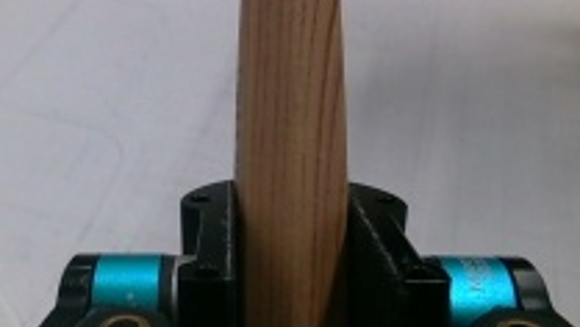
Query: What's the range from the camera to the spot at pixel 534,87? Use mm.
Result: The spot at pixel 534,87 lies at roughly 406mm from the camera.
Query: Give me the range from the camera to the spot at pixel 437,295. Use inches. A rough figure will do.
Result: From the lens, the spot at pixel 437,295 is about 3in away.
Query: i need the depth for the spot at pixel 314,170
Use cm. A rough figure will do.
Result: From the lens, the spot at pixel 314,170 is about 9cm away.
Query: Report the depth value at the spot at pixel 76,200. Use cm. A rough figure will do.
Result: The distance from the camera to the spot at pixel 76,200 is 30cm.
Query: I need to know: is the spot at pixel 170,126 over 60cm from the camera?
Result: no
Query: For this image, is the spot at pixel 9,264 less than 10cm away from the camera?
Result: no
